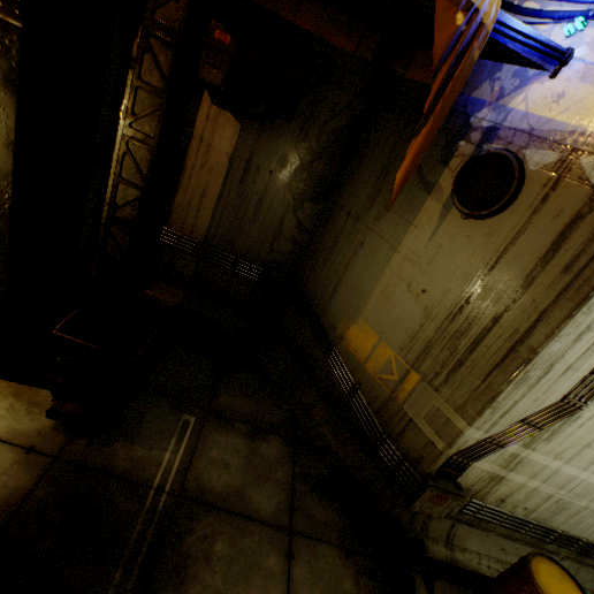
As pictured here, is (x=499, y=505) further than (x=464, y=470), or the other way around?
(x=499, y=505)

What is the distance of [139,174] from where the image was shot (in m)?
6.19

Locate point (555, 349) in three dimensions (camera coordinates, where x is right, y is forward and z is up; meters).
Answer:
(2.81, 4.07, -0.58)

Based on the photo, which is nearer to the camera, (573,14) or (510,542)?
(573,14)

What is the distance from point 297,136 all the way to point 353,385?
4281mm

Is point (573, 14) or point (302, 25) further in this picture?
point (302, 25)

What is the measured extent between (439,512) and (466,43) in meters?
5.75

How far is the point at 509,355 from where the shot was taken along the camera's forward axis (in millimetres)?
4330

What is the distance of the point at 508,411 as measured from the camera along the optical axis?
446 cm

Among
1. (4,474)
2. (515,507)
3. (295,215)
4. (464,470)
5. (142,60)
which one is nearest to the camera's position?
(4,474)

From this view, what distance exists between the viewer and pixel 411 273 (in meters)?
5.40

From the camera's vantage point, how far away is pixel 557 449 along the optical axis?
471cm

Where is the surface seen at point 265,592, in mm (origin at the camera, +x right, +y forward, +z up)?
(-348, 3854, -3248)

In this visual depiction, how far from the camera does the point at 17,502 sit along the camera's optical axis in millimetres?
3587

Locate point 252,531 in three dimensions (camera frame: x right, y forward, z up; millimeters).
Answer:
(-548, 4370, -2897)

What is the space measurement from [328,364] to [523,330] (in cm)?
314

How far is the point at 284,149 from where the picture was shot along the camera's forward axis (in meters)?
6.52

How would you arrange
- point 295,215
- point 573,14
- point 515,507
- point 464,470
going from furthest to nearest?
point 295,215 → point 515,507 → point 464,470 → point 573,14

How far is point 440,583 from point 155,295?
270 inches

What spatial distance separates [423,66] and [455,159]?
1588mm

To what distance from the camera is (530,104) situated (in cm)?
441

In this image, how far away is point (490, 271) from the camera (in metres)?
4.57

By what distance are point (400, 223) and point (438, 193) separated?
66cm
